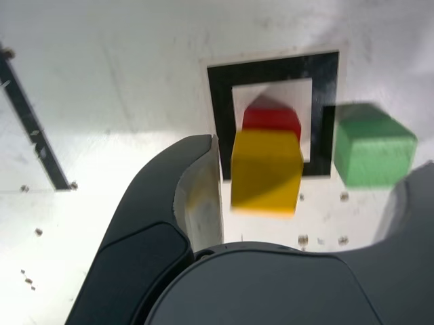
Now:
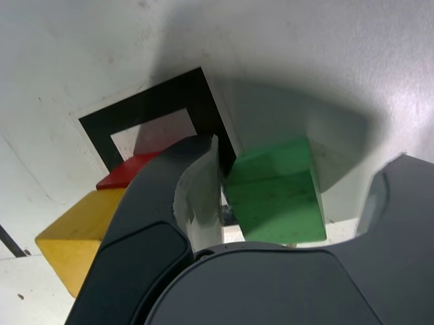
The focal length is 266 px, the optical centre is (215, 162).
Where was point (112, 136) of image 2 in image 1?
[234, 88]
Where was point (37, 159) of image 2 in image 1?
[139, 95]
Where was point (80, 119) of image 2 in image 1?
[209, 68]
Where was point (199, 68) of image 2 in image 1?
[338, 51]
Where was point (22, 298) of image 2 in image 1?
[40, 234]
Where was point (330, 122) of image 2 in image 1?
[411, 111]
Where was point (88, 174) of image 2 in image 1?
[190, 117]
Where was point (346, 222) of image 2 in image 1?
hidden
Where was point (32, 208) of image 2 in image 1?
[106, 141]
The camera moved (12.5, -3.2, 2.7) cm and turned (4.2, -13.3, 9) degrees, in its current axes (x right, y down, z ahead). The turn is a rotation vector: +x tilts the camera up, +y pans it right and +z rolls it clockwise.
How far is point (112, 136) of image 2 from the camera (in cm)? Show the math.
Match in image 1: (234, 88)
Lens distortion: small
Without the rotation = (234, 88) rotated by (-4.2, 13.3, -9) degrees = (286, 99)
Disparity in x = 286 − 112 = 174 px
Pixels from centre = 286 − 215 = 71 px
Depth = (focal length × move right − pixels from centre × move ahead) ÷ disparity = (266 × 12.5 − 71 × 2.7) ÷ 174 = (3325 − 191.7) ÷ 174 = 3133.3 ÷ 174 = 18.0 cm
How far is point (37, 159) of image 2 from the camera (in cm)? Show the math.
Match in image 1: (139, 95)
Lens distortion: small
Without the rotation = (139, 95) rotated by (-4.2, 13.3, -9) degrees = (196, 125)
Disparity in x = 196 − 37 = 159 px
Pixels from centre = 196 − 215 = -19 px
Depth = (focal length × move right − pixels from centre × move ahead) ÷ disparity = (266 × 12.5 − (-19) × 2.7) ÷ 159 = (3325 − (-51.3)) ÷ 159 = 3376.3 ÷ 159 = 21.2 cm
